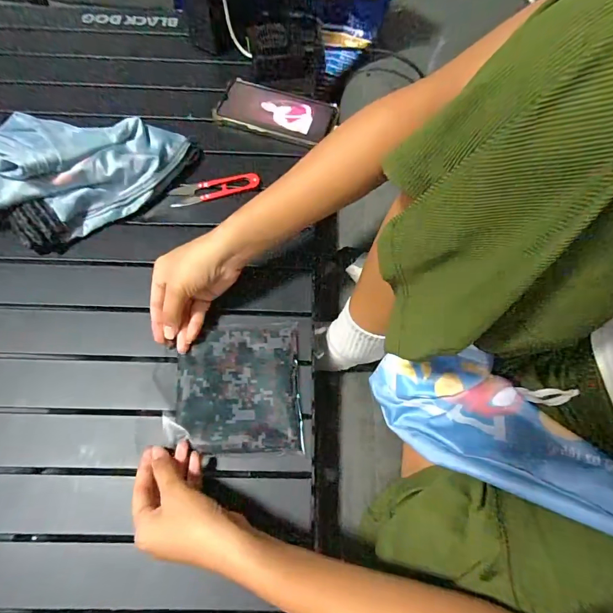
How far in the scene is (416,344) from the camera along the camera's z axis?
313 mm

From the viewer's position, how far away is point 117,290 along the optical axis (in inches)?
17.34

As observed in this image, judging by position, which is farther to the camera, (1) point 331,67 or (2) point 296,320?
(1) point 331,67

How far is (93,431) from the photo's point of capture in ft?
1.23

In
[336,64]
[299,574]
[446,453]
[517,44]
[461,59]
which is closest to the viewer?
[517,44]

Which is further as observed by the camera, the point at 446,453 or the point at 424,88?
the point at 446,453

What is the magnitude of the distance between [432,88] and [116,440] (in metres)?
0.44

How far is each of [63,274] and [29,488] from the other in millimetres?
234

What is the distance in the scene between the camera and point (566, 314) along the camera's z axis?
250 mm

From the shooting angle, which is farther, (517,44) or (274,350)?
(274,350)

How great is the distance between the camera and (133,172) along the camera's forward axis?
46.7 cm

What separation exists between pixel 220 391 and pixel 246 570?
0.17 m

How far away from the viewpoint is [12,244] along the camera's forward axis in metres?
0.45

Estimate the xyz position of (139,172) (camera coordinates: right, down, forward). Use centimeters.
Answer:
(-20.4, -16.2, 46.9)

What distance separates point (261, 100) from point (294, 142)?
0.282ft

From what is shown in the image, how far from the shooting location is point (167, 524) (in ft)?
0.92

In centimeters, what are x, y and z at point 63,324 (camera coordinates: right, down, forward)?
(-27.4, 2.2, 41.8)

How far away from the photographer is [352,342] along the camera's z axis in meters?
0.44

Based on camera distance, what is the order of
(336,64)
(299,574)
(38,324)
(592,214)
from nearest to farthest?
(592,214), (299,574), (38,324), (336,64)

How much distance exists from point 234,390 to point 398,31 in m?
0.68

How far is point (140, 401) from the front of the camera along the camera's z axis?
0.39 metres

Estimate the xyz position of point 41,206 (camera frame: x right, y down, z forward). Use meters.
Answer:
(-0.313, -0.116, 0.446)

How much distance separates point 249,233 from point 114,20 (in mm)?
525
